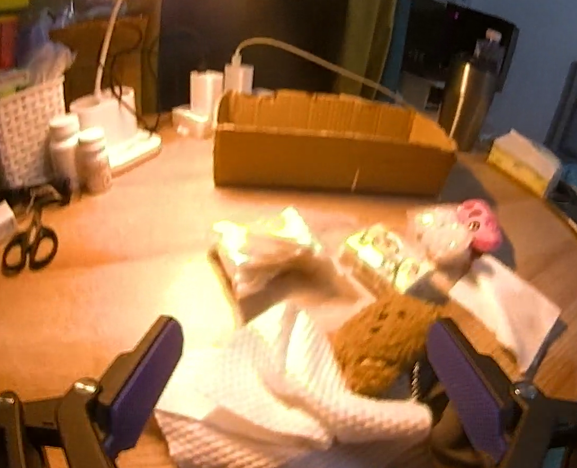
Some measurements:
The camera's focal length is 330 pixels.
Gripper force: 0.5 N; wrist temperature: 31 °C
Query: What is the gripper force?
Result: 0.5 N
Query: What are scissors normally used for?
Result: They are used for cutting things like paper or string.
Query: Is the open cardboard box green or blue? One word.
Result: Brown
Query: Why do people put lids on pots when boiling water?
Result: A lid traps heat so the water boils faster.
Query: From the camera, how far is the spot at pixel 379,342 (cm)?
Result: about 16.2 centimetres
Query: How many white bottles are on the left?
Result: Two bottles
